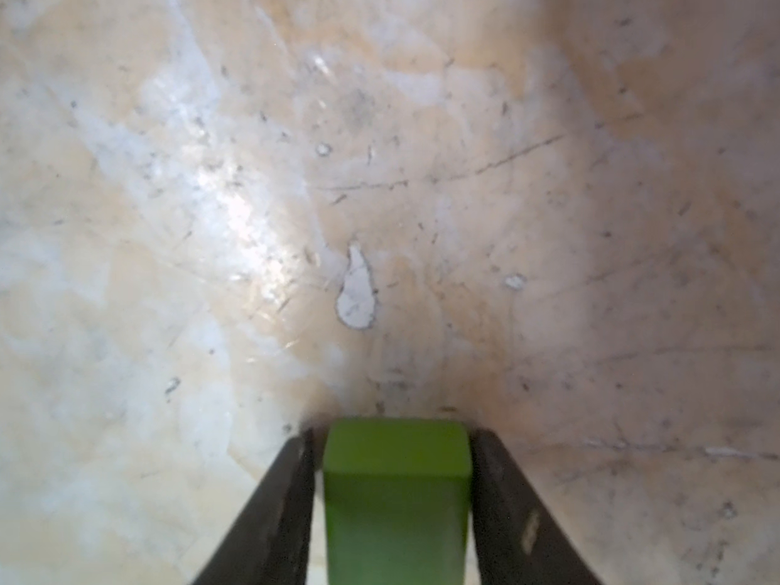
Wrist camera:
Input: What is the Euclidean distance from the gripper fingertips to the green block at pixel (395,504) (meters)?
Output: 0.010 m
